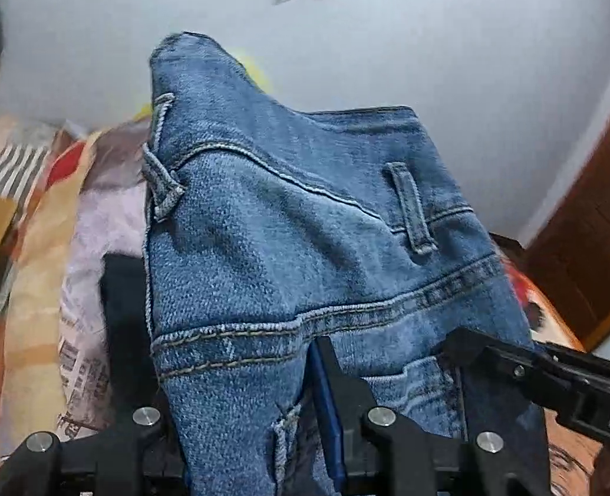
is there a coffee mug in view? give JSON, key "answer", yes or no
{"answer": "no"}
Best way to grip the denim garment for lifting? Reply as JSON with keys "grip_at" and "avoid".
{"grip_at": "the thick waistband, with several layers of fabric between the jaws", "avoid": "pulling on a single belt loop"}
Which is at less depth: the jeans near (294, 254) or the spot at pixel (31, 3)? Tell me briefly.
the jeans near (294, 254)
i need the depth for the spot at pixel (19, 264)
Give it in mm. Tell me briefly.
I'd estimate 322 millimeters.
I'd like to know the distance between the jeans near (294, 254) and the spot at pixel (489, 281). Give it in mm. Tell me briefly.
90 millimeters
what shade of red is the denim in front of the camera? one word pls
Blue
